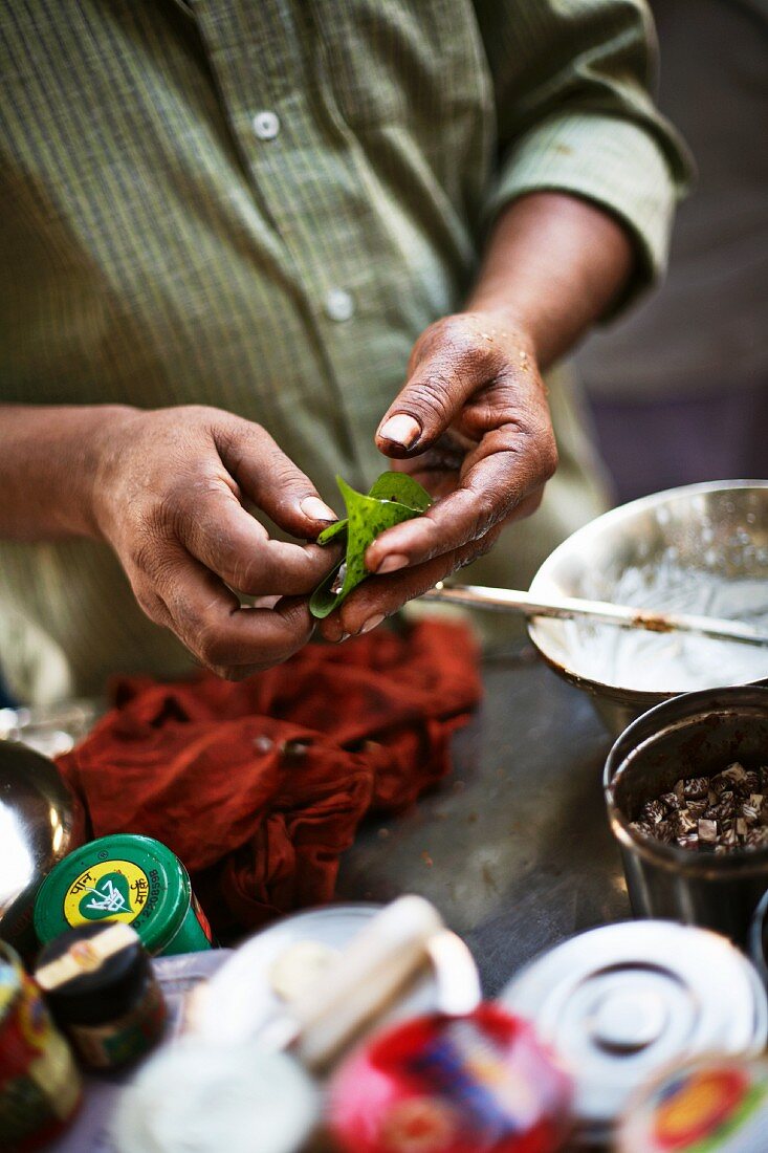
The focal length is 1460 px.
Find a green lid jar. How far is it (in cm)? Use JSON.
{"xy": [125, 895], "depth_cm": 66.0}
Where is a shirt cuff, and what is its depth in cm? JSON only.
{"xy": [600, 180], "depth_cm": 92.7}
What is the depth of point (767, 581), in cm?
83.3
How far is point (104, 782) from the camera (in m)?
0.768
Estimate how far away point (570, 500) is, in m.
1.043
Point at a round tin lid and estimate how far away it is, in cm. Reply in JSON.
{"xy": [301, 963], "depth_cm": 56.5}
